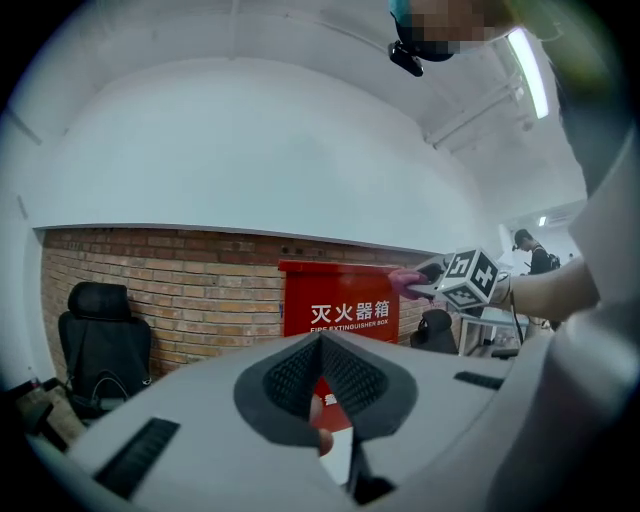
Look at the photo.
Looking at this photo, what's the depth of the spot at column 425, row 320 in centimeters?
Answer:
76.1
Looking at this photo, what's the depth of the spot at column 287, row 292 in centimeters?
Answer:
32.1
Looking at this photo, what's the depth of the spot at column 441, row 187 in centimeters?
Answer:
121.7
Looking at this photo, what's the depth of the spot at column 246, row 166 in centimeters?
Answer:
61.2
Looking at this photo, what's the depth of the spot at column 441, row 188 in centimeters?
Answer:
121.5
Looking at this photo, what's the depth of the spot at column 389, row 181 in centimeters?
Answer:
91.8
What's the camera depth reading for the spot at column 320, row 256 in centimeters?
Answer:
83.5
